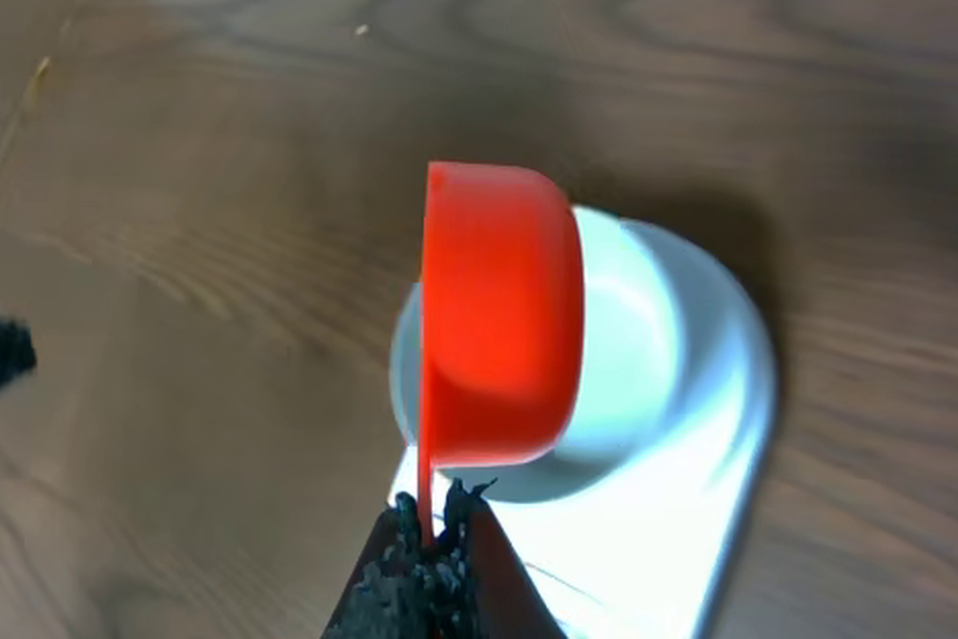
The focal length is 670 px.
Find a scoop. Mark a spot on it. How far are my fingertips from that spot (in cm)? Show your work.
Where the fingertips would meet: pixel (415, 564), depth ≈ 9.5 cm
Scoop: pixel (502, 252), depth ≈ 9.3 cm
Ahead = object depth - fingertip depth = 9.3 - 9.5 = -0.2 cm
Right of the fingertips ≈ 1.2 cm
Down from the fingertips ≈ -4.4 cm
Total distance = √(ahead² + right² + down²) = √((-0.2)² + 1.2² + (-4.4)²) = 4.6 cm
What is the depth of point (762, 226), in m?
0.301
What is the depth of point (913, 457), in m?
0.247
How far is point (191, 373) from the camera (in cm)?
49.0
